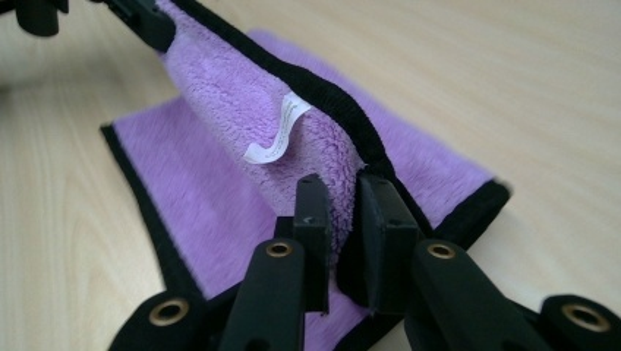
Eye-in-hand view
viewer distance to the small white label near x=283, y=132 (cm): 10.6
